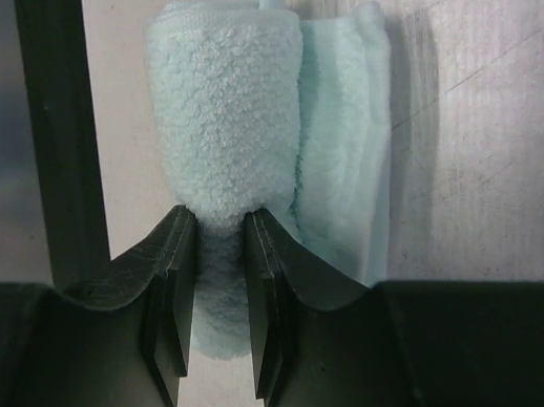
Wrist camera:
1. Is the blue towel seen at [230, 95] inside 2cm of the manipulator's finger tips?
nope
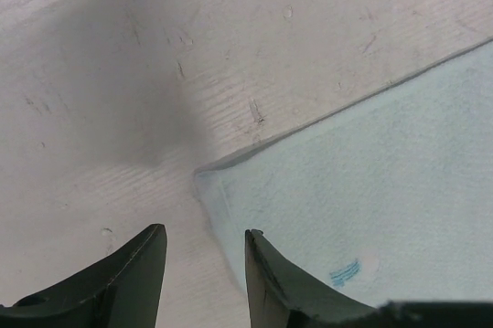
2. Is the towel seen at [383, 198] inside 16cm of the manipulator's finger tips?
yep
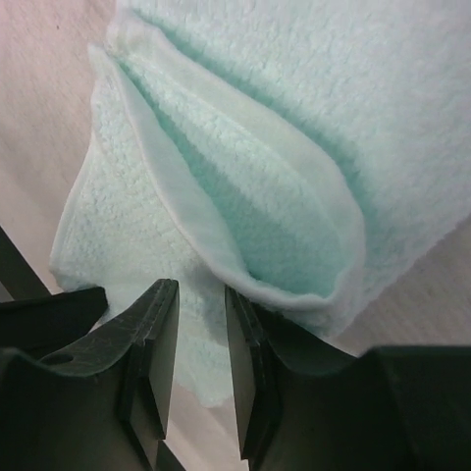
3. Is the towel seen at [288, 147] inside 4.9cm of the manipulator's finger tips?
nope
